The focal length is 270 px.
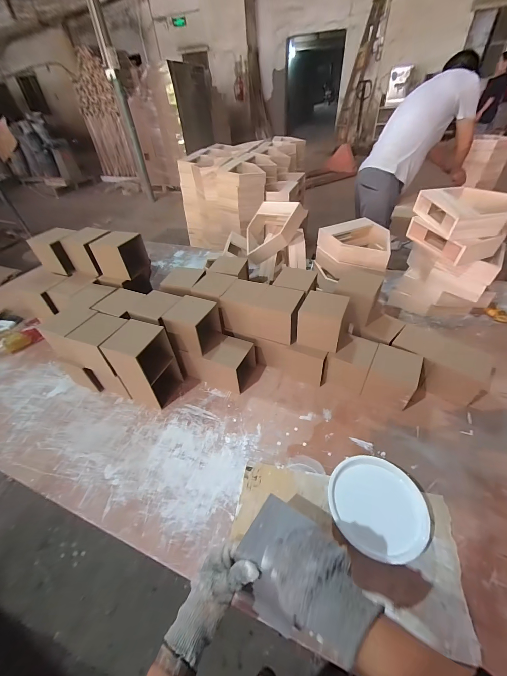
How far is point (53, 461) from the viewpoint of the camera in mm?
678

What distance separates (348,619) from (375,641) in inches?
1.07

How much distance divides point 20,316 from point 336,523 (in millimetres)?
1290

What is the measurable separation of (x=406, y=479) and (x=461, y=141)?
208.2 cm

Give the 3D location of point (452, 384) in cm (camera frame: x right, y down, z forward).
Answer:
(50.8, 11.8, 67.8)

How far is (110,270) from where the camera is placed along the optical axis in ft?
2.78

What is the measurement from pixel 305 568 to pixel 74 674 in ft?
4.72

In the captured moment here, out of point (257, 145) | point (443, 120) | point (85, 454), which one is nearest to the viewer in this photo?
point (85, 454)

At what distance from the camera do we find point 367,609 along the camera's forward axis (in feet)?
0.91

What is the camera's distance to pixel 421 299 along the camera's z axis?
0.93m

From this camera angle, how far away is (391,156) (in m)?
1.50

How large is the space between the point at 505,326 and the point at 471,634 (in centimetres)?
86.2

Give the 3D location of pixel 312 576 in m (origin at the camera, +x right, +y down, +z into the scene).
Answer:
(0.065, 0.265, 0.295)

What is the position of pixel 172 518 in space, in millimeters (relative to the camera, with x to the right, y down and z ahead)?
(-172, 382, 562)

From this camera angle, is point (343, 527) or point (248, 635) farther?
point (248, 635)

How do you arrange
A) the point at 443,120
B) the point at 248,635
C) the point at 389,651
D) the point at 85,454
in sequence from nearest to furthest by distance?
1. the point at 389,651
2. the point at 85,454
3. the point at 248,635
4. the point at 443,120

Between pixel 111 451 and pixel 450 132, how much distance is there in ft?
8.40

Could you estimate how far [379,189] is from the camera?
154.4cm

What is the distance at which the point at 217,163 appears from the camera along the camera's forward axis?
1.59m

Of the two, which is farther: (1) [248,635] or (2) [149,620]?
(2) [149,620]

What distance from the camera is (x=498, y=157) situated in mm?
1816

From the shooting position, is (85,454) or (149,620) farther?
(149,620)

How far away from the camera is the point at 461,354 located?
0.67 metres
